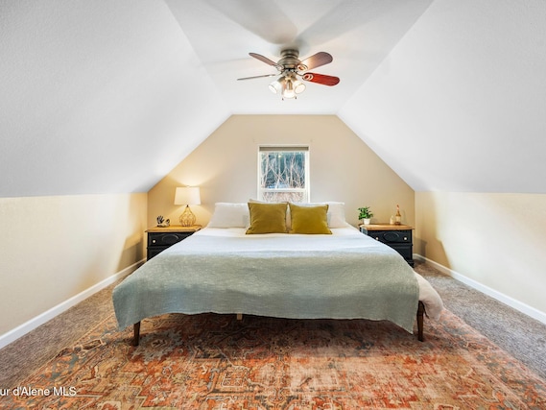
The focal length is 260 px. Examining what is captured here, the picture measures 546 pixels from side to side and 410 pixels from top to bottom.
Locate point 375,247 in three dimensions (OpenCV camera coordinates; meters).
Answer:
(0.89, 0.36, 2.18)

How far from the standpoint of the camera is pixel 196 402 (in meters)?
1.38

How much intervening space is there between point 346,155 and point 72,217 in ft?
12.1

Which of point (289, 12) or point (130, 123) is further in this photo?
point (130, 123)

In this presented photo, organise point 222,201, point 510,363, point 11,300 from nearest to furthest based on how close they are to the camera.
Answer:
point 510,363 < point 11,300 < point 222,201

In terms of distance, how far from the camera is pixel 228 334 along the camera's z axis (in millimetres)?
2035

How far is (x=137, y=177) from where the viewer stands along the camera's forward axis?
3435 millimetres

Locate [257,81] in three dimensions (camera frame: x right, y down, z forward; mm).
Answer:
(-165, -1394, 2909)

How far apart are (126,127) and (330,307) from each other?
237cm

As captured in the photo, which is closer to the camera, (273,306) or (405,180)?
(273,306)

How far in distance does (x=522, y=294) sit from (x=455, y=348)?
1.20 m

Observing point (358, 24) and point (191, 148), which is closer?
point (358, 24)

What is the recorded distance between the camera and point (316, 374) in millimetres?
1551

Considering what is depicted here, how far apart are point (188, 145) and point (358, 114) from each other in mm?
2469

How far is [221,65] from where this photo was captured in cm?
256

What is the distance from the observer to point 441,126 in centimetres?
243

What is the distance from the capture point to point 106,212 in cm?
323

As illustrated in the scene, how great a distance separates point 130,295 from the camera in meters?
1.87

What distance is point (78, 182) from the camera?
2.58 m

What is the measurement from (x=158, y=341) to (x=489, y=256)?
333 centimetres

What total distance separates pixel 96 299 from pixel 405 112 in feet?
12.6

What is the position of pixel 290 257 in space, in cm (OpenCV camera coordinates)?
(14, 40, 197)

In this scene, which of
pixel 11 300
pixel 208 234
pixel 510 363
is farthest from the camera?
pixel 208 234
